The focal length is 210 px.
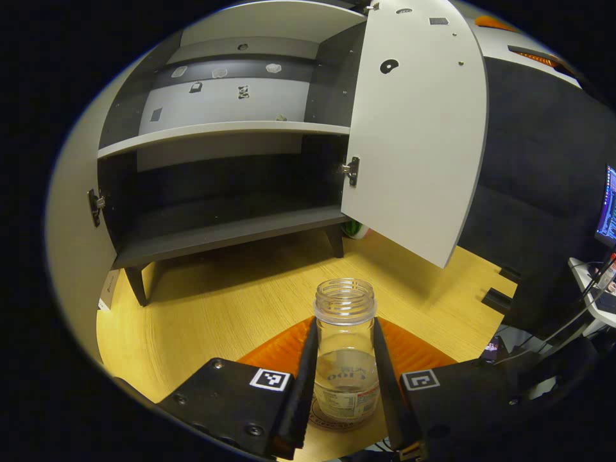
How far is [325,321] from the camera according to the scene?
125mm

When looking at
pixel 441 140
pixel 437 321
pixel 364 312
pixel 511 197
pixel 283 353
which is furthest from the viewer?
pixel 511 197

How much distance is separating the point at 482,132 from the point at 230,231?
379 mm

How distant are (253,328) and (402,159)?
0.372m

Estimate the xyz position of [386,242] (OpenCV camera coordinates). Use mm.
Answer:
(212, 37, 524)

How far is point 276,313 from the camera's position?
326 millimetres

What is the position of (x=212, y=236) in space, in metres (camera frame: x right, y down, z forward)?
(-0.152, 0.009, 0.300)

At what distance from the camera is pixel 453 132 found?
0.553 ft

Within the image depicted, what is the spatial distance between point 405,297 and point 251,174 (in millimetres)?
490

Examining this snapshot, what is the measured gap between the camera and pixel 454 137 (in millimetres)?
170

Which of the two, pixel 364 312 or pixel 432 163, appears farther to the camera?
pixel 432 163

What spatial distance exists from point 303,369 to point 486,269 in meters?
0.570

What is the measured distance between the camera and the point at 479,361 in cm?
4.8

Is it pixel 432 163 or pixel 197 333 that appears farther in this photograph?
pixel 197 333

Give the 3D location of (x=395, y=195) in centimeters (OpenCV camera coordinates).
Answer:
(12.5, -6.0, 27.1)

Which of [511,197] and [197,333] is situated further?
[511,197]

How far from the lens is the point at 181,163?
413 millimetres

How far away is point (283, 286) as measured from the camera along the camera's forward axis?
387 millimetres

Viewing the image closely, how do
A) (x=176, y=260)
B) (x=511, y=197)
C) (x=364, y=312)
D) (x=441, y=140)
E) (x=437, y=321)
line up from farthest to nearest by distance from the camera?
1. (x=511, y=197)
2. (x=176, y=260)
3. (x=437, y=321)
4. (x=441, y=140)
5. (x=364, y=312)

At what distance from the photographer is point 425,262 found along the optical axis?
1.448 feet

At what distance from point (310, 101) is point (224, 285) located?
1.865ft

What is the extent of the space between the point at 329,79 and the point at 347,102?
0.455 ft

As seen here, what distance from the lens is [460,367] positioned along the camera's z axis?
0.162 ft
